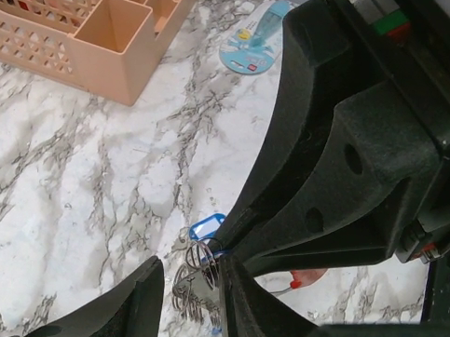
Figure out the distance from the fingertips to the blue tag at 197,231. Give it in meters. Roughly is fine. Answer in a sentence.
Distance is 0.27 m.
